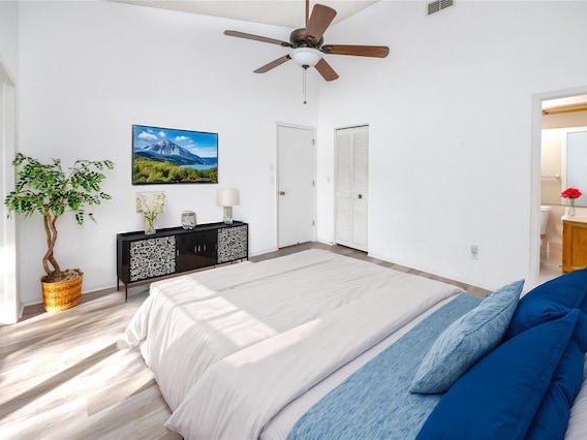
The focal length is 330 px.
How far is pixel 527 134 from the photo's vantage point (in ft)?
10.9

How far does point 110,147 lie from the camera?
380 cm

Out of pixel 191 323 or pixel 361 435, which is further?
pixel 191 323

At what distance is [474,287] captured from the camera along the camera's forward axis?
3782 mm

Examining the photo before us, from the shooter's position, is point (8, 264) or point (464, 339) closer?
point (464, 339)

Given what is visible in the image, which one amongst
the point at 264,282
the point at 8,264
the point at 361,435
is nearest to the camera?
the point at 361,435

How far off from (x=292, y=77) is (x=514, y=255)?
4.11m

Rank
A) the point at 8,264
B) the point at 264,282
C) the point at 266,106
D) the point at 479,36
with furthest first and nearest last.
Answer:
the point at 266,106 → the point at 479,36 → the point at 8,264 → the point at 264,282

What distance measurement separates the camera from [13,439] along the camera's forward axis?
1.66m

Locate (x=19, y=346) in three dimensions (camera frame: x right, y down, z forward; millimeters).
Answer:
(-2083, 961, 2538)

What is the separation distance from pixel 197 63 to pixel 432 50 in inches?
119

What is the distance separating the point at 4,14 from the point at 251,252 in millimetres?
3714

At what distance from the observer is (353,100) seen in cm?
519

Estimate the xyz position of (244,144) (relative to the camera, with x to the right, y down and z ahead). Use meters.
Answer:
(-0.74, -1.15, 4.96)

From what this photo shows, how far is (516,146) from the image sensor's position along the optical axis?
341 cm

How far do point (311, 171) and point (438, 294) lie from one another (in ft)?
13.8

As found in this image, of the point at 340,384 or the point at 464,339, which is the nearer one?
the point at 464,339

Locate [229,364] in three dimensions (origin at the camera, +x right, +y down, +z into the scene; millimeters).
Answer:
(-255, 580, 1326)

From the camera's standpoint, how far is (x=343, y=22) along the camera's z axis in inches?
206

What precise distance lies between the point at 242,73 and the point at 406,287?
402cm

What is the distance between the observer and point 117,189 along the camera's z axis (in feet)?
12.7

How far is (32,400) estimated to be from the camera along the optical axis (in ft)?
6.39

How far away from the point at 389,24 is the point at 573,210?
3532 mm
